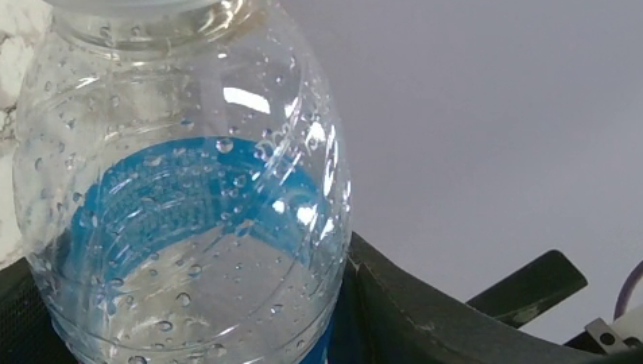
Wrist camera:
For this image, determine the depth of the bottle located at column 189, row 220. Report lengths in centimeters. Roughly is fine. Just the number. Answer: 9
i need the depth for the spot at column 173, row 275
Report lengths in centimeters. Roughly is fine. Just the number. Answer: 9
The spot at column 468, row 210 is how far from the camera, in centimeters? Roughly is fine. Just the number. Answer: 81
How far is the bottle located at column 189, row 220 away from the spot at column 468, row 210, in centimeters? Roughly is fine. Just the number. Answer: 75
